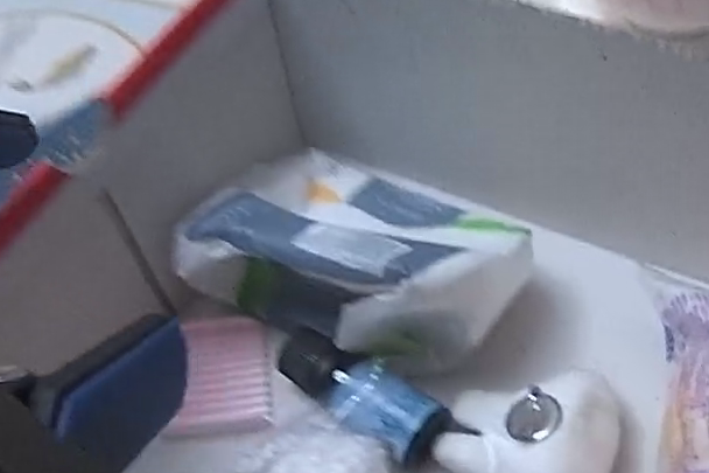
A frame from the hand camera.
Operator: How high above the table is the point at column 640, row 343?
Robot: Its height is 0.0 cm.
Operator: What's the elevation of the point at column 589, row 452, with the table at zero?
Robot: It's 2.8 cm up.
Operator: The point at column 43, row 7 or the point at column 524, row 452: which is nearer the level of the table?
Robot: It's the point at column 43, row 7.
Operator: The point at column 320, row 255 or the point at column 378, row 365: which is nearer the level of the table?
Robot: It's the point at column 378, row 365.
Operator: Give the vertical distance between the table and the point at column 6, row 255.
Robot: Its height is 9.9 cm.
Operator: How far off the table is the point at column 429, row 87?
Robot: It's 6.3 cm up.
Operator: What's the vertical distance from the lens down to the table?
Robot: The camera is at 28.7 cm.
